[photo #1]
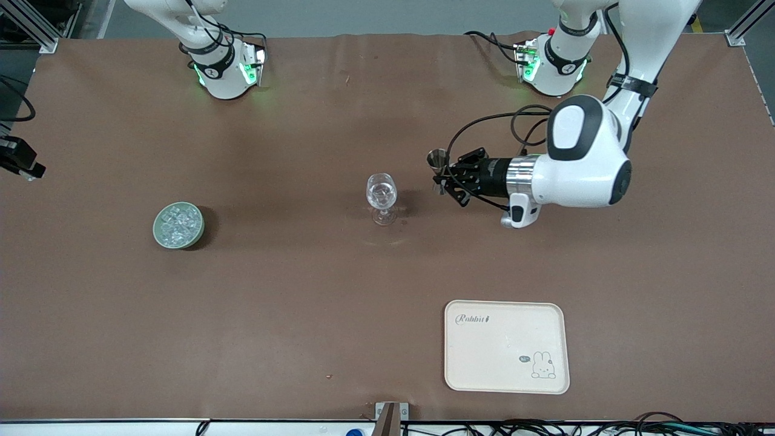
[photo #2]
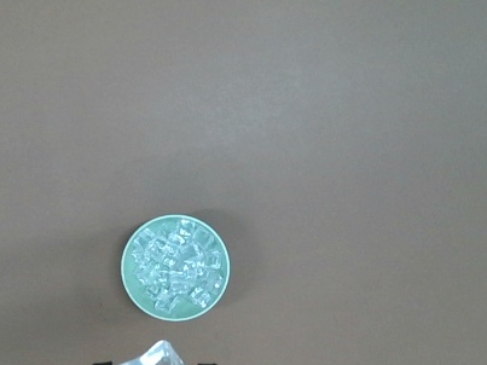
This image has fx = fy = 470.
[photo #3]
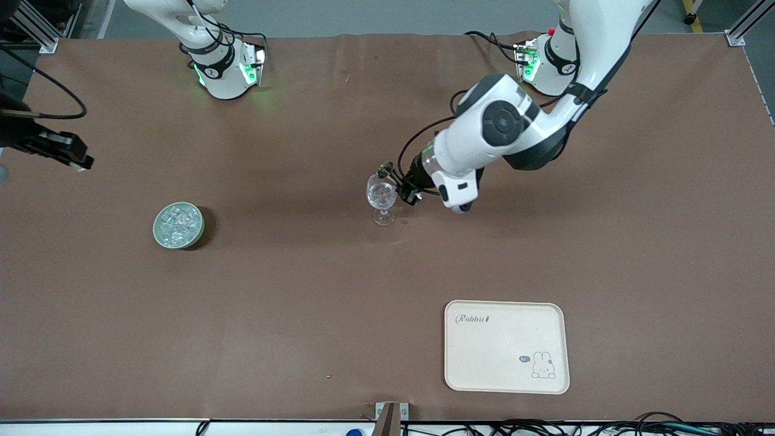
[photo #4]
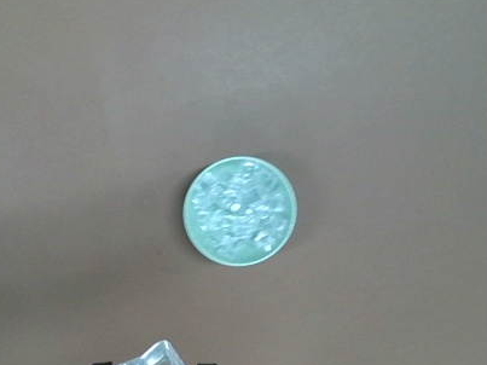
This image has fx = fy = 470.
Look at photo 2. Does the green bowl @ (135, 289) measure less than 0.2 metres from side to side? yes
